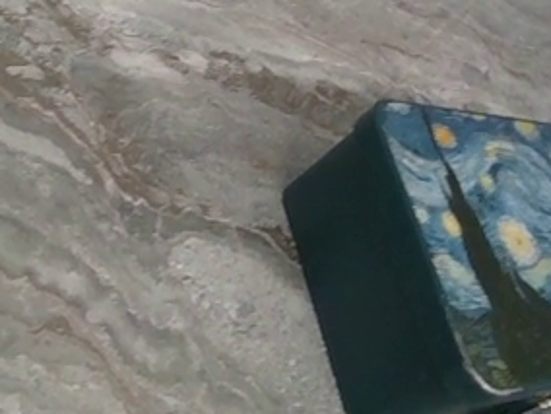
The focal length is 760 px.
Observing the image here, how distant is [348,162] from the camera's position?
0.335 m

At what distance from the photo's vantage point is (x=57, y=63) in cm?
33.7

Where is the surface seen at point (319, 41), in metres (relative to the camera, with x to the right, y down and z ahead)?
(0.026, -0.100, 0.459)

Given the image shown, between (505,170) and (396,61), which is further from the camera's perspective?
(396,61)

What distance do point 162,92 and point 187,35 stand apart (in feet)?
0.149

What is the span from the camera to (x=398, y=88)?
0.483m

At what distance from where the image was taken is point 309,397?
331 millimetres

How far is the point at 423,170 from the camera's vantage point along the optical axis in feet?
1.062

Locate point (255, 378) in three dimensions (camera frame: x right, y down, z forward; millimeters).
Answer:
(-9, 69, 320)

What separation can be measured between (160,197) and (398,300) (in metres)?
0.110

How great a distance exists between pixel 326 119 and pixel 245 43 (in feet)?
0.204

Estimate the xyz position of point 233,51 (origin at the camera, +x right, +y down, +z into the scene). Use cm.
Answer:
(-2.3, -8.5, 41.0)

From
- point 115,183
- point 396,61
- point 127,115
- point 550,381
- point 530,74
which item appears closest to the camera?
point 550,381

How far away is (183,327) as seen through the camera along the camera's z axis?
0.311 meters

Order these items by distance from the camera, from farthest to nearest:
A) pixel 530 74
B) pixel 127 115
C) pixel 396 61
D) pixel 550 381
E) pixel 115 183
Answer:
pixel 530 74
pixel 396 61
pixel 127 115
pixel 115 183
pixel 550 381

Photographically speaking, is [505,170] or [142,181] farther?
[505,170]

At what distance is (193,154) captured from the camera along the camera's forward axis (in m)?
0.358

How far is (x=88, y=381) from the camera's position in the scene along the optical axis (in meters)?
0.278

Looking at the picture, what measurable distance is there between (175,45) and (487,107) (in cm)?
24.9

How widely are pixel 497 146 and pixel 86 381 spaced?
21.5 cm

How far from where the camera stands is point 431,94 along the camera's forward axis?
502 mm

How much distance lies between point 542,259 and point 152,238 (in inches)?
6.66

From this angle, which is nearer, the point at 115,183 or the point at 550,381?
the point at 550,381
